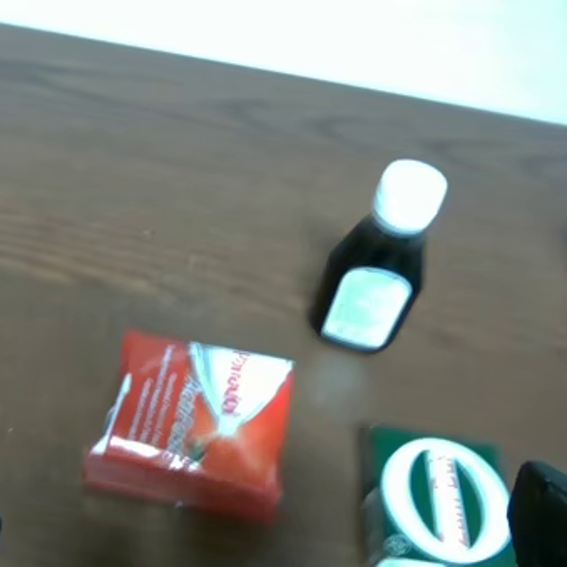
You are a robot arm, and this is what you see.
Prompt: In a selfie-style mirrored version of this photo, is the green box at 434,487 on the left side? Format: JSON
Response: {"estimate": "yes"}

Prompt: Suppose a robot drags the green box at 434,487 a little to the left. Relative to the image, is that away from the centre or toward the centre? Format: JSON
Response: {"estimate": "toward the centre"}

